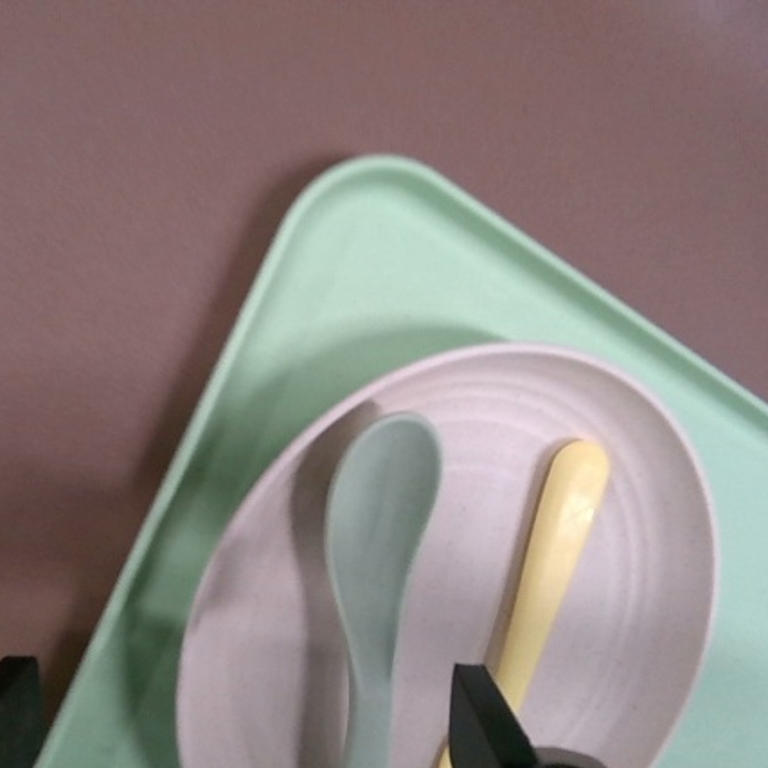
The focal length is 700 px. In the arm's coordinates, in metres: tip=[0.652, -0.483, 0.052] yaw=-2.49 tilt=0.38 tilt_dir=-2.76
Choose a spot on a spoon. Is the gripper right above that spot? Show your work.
Spoon: at (385, 481)
Where the gripper would land: (206, 634)
Error right in the image ≈ 0.055 m
Error up in the image ≈ 0.040 m
Image right, in the arm's axes = (cos(yaw), sin(yaw)) = (cos(-2.49), sin(-2.49)) = (-0.795, -0.606)
Image up, in the arm's axes = (-sin(yaw), cos(yaw)) = (0.606, -0.795)
Move = error right × image right + error up × image up = 0.055 × (-0.795, -0.606) + 0.040 × (0.606, -0.795) = (-0.019, -0.065) m
Target = tip + move = (0.652, -0.483) + (-0.019, -0.065) = (0.633, -0.548) m
Distance to move = √((-0.019)² + (-0.065)²) = 0.068 m
Lined up (within 0.02 m)? 0.068 ≥ 0.02, so no
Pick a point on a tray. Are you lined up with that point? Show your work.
Tray: at (389, 270)
Where the gripper would land: (206, 634)
Error right in the image ≈ 0.065 m
Error up in the image ≈ 0.102 m
Image right, in the arm's axes = (cos(yaw), sin(yaw)) = (cos(-2.49), sin(-2.49)) = (-0.795, -0.606)
Image up, in the arm's axes = (-sin(yaw), cos(yaw)) = (0.606, -0.795)
Move = error right × image right + error up × image up = 0.065 × (-0.795, -0.606) + 0.102 × (0.606, -0.795) = (0.010, -0.120) m
Target = tip + move = (0.652, -0.483) + (0.010, -0.120) = (0.662, -0.603) m
Distance to move = √(0.010² + (-0.120)²) = 0.120 m
Lined up (within 0.02 m)? 0.120 ≥ 0.02, so no
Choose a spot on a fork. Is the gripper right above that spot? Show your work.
Fork: at (578, 475)
Where the gripper would land: (206, 634)
Error right in the image ≈ 0.128 m
Error up in the image ≈ 0.034 m
Image right, in the arm's axes = (cos(yaw), sin(yaw)) = (cos(-2.49), sin(-2.49)) = (-0.795, -0.606)
Image up, in the arm's axes = (-sin(yaw), cos(yaw)) = (0.606, -0.795)
Move = error right × image right + error up × image up = 0.128 × (-0.795, -0.606) + 0.034 × (0.606, -0.795) = (-0.081, -0.105) m
Target = tip + move = (0.652, -0.483) + (-0.081, -0.105) = (0.571, -0.588) m
Distance to move = √((-0.081)² + (-0.105)²) = 0.133 m
Lined up (within 0.02 m)? 0.133 ≥ 0.02, so no
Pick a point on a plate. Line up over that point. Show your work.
Plate: at (261, 684)
Where the gripper would land: (206, 634)
Error right in the image ≈ 0.018 m
Error up in the image ≈ -0.023 m
Image right, in the arm's axes = (cos(yaw), sin(yaw)) = (cos(-2.49), sin(-2.49)) = (-0.795, -0.606)
Image up, in the arm's axes = (-sin(yaw), cos(yaw)) = (0.606, -0.795)
Move = error right × image right + error up × image up = 0.018 × (-0.795, -0.606) + (-0.023) × (0.606, -0.795) = (-0.028, 0.007) m
Target = tip + move = (0.652, -0.483) + (-0.028, 0.007) = (0.624, -0.476) m
Distance to move = √((-0.028)² + 0.007²) = 0.029 m
Lined up before moving (within 0.02 m)? 0.029 ≥ 0.02, so no
